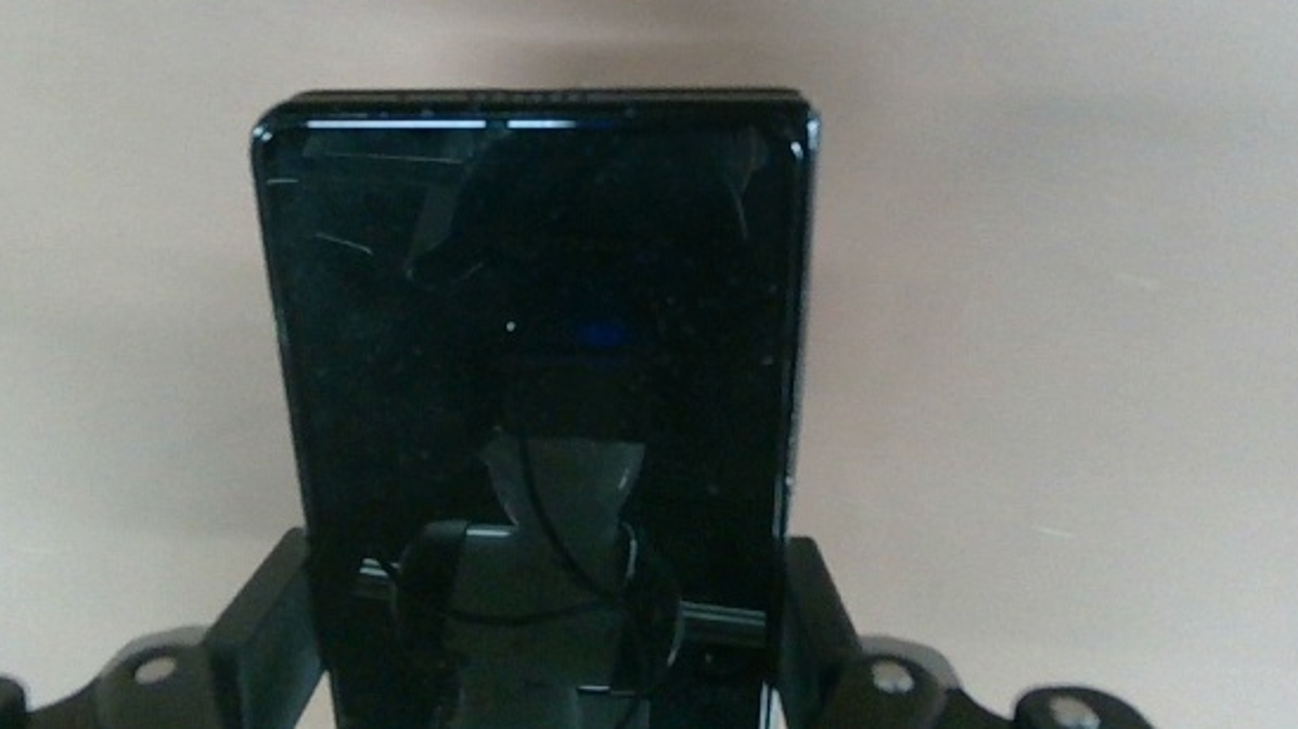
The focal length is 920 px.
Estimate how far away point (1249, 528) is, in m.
0.25
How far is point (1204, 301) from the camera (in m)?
0.22
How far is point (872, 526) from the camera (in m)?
0.26
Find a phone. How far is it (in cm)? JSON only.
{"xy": [536, 292], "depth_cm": 12.4}
